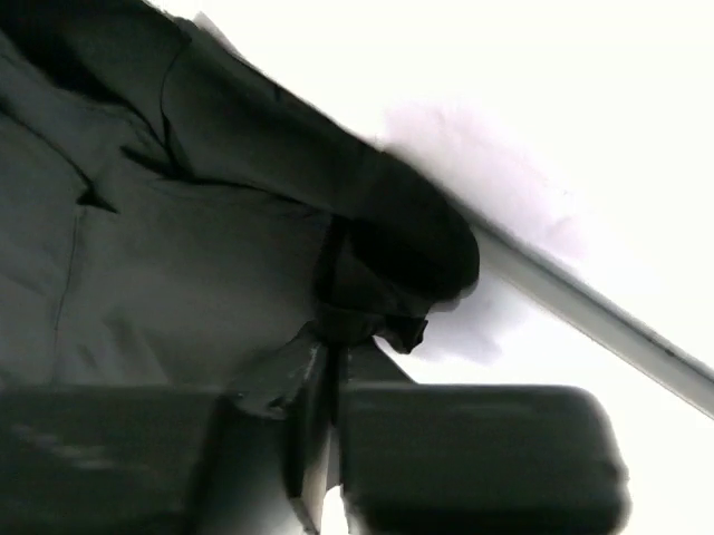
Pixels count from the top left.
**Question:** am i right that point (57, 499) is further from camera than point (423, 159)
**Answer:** no

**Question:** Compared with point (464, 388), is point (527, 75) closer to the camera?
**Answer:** no

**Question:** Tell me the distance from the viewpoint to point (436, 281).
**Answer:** 12.5 cm

